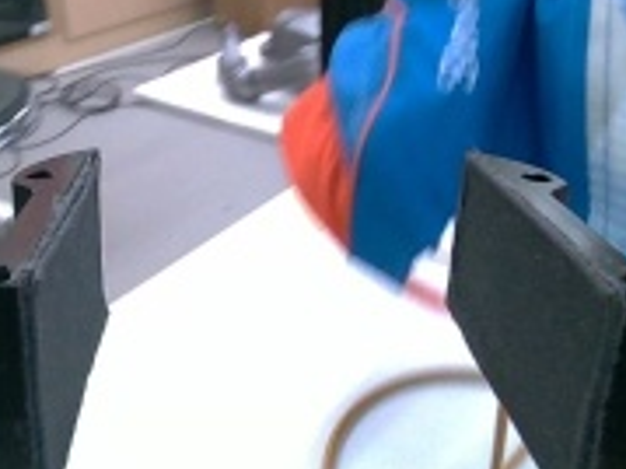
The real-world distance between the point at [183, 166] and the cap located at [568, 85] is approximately 1.9 m.
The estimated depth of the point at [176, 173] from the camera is 2.0 m.
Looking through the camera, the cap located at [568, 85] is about 0.2 m away.
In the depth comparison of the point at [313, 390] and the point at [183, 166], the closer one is the point at [313, 390].
